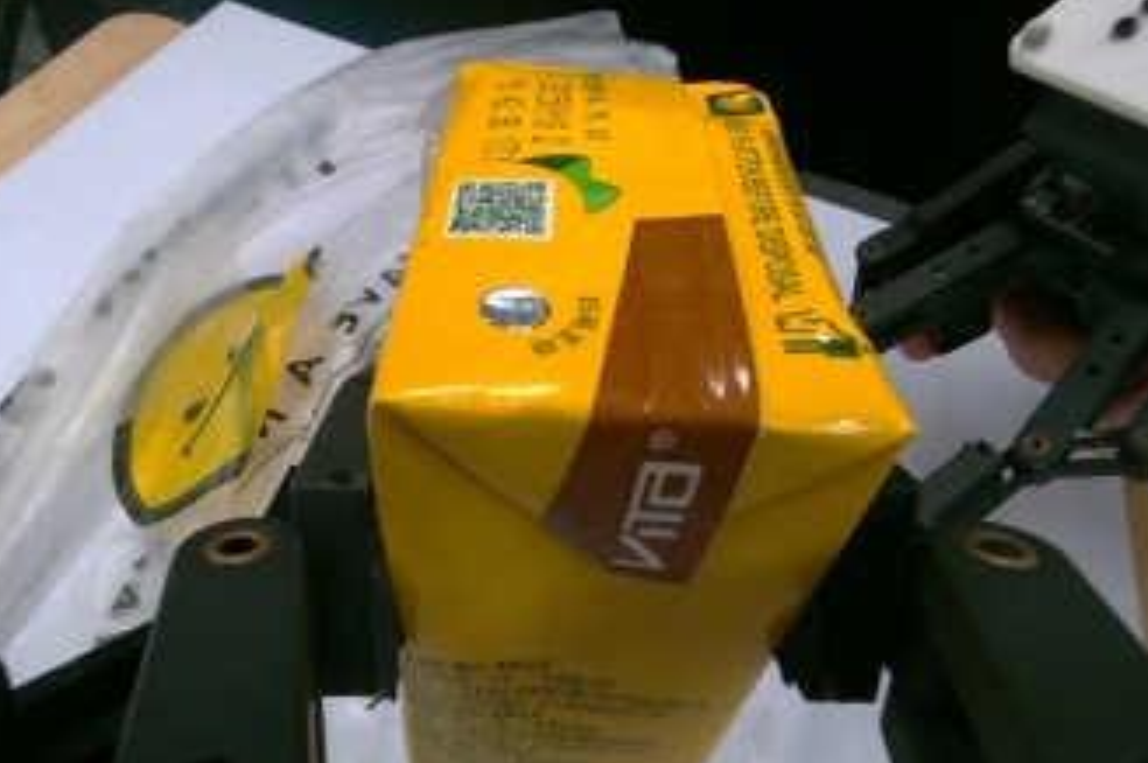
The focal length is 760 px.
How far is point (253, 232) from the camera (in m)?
0.286
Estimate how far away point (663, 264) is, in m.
0.071
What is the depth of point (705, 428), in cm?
5.9
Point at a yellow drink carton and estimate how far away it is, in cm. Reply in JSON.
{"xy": [642, 425], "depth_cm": 5.9}
